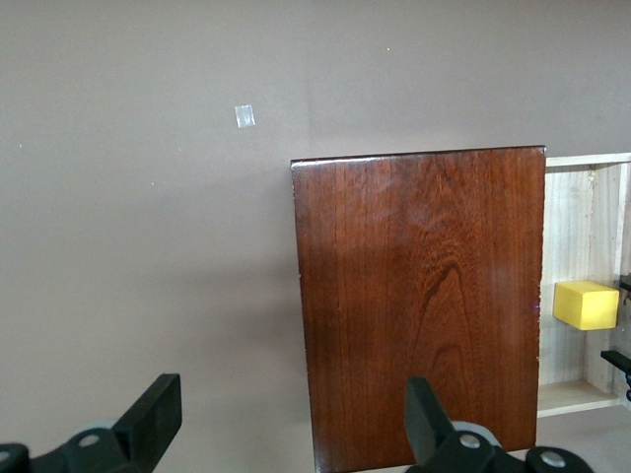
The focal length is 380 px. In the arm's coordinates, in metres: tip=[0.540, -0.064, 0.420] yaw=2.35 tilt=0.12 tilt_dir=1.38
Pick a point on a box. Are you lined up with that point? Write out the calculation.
Box: pixel (424, 296)
Spot straight below the gripper: (292, 230)
Offset right in the image ≈ 0.134 m
Offset up in the image ≈ -0.039 m
Image right, in the arm's axes = (cos(yaw), sin(yaw)) = (cos(2.35), sin(2.35)) = (-0.703, 0.711)
Image up, in the arm's axes = (-sin(yaw), cos(yaw)) = (-0.711, -0.703)
Move = offset right × image right + offset up × image up = 0.134 × (-0.703, 0.711) + (-0.039) × (-0.711, -0.703) = (-0.066, 0.123) m
Target = tip + move = (0.540, -0.064) + (-0.066, 0.123) = (0.474, 0.059) m
Distance to move = √((-0.066)² + 0.123²) = 0.140 m
Lined up (within 0.02 m)? 0.140 ≥ 0.02, so no
